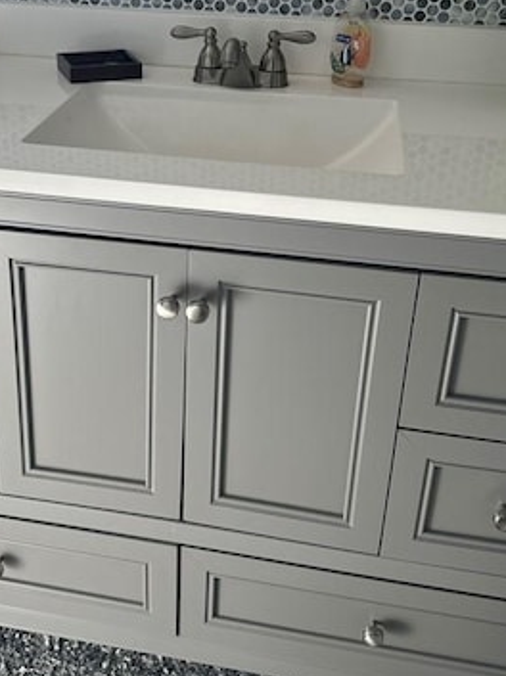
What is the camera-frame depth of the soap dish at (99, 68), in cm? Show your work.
Opposite edges: (57, 68), (142, 64)
True span across the line of sight: about 13.8 cm
Apparent span = sqrt((142 - 57)^2 + (68 - 64)^2) = 85 px
Focal length: about 890 px
Distance = focal length * true span / apparent span = 890 * 13.8 / 85 = 144.5 cm
